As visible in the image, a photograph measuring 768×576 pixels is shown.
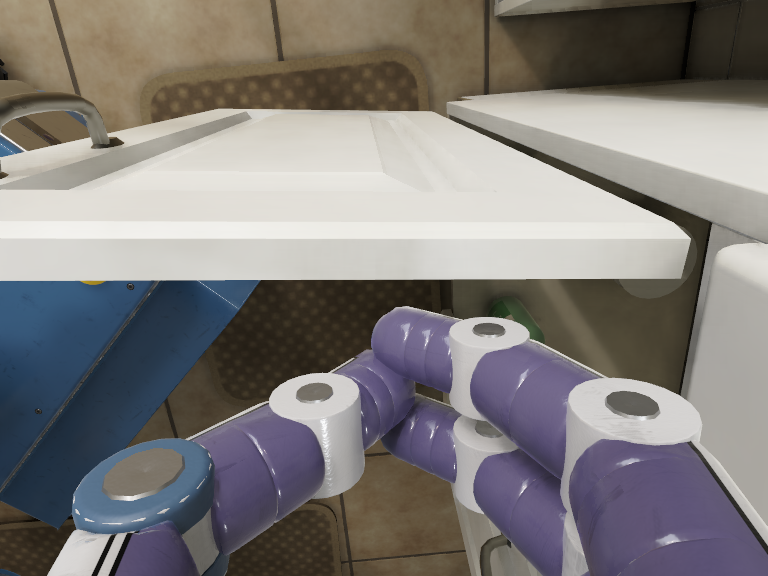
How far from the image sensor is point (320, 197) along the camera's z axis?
0.18 metres

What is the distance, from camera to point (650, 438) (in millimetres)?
66

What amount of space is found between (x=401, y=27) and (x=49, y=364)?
65.0 cm

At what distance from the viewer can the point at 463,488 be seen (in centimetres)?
10.9

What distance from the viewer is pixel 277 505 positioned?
8.8cm

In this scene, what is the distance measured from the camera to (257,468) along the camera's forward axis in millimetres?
86

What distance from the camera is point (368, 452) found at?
102.6cm

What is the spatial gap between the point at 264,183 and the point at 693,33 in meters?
0.80

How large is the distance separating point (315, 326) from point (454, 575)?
717 millimetres

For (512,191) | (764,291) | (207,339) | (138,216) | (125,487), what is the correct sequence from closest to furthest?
(125,487) → (764,291) → (138,216) → (512,191) → (207,339)

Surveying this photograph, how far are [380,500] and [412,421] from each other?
1047 mm

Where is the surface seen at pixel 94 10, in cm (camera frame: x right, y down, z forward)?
(-40.4, -38.8, 70.7)

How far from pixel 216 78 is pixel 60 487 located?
657 mm

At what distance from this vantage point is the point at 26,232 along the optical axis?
14.6 cm

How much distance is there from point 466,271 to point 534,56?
720 millimetres

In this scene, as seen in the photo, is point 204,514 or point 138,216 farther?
point 138,216

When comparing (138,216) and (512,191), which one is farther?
(512,191)

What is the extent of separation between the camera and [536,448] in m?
0.08

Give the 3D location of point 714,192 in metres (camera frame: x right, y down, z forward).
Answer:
(0.109, -0.032, 0.167)

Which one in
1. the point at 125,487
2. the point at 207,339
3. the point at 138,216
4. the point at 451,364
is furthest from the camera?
the point at 207,339

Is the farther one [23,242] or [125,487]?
[23,242]

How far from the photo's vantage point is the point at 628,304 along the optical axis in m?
0.79

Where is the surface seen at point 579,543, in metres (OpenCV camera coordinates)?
(0.031, 0.040, 0.079)
